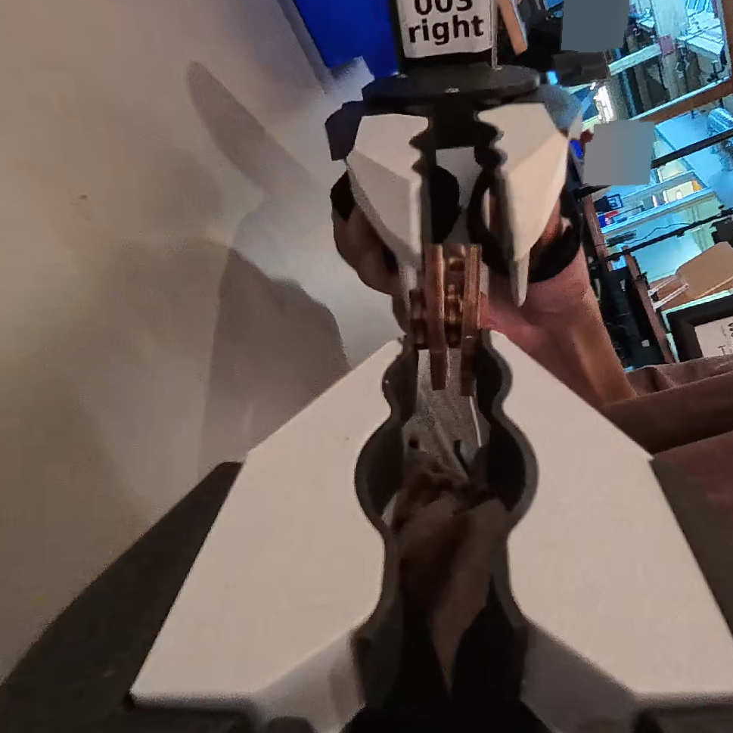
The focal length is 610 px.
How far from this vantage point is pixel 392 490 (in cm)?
10.6

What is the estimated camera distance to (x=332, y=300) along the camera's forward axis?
309 mm

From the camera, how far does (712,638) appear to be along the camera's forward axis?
0.204 ft

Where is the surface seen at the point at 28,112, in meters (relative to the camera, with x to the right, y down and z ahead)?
(-0.087, -0.066, 0.182)

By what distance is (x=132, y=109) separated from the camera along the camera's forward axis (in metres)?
0.221

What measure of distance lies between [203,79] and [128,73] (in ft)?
0.160

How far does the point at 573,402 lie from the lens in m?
0.106

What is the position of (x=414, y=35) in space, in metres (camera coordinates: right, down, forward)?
(0.023, -0.139, 0.267)

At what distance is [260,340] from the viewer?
0.790 ft

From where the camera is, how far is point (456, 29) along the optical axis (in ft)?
0.864

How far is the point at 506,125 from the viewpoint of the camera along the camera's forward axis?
0.674ft

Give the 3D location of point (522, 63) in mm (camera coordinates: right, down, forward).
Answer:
(958, -1794, 3644)

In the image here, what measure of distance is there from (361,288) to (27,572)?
0.781 ft

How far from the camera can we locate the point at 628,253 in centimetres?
279.5
